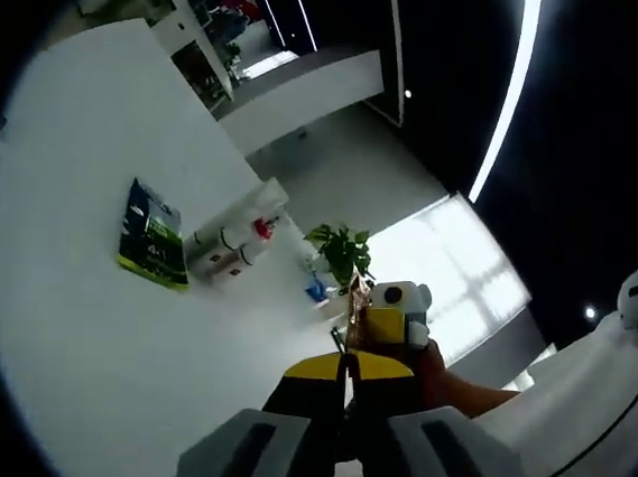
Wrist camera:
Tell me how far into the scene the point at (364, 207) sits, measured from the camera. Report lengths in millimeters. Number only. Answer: 2798
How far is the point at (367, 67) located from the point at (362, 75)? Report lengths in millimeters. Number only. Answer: 121
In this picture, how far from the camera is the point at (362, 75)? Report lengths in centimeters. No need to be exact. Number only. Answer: 236
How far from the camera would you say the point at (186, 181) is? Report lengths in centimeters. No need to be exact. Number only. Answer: 44
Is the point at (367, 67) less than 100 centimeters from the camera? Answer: no
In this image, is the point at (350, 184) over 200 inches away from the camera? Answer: no
